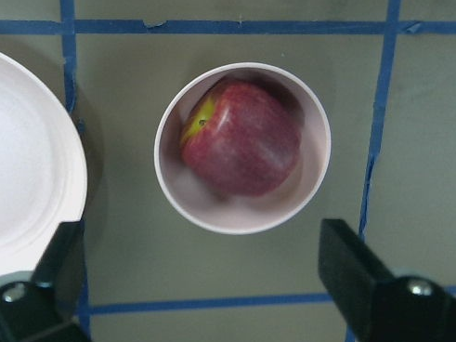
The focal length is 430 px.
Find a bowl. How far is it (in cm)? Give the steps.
Position in the image: (227, 215)
Edge pixels: (154, 148), (330, 148)
Size in pixels = 330 − 154 = 176 px
Actual size ≈ 11.8 cm
Depth = focal length × actual size ÷ size in pixels = 430 × 11.8 ÷ 176 = 28.8 cm
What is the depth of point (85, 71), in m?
0.320
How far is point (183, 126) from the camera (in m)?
0.306
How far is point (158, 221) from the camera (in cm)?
35.5
